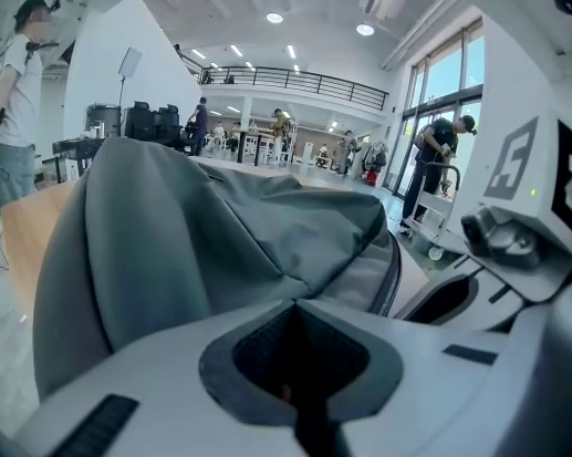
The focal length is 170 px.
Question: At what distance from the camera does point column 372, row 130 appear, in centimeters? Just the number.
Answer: 543.5

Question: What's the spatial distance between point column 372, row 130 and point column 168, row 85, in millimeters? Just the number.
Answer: 6867

